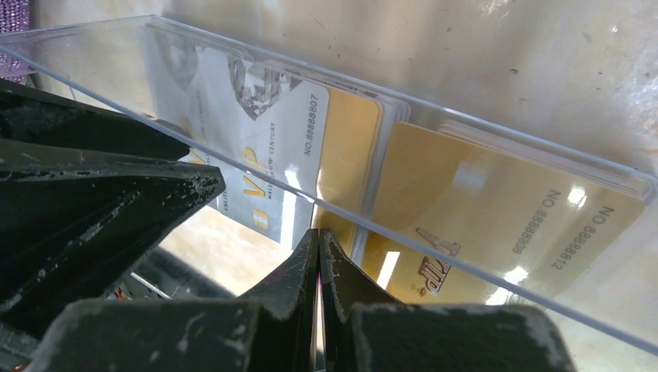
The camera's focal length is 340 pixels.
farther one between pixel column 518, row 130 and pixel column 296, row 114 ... pixel column 296, row 114
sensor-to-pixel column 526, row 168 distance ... 9.1 centimetres
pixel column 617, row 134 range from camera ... 8.8 centimetres
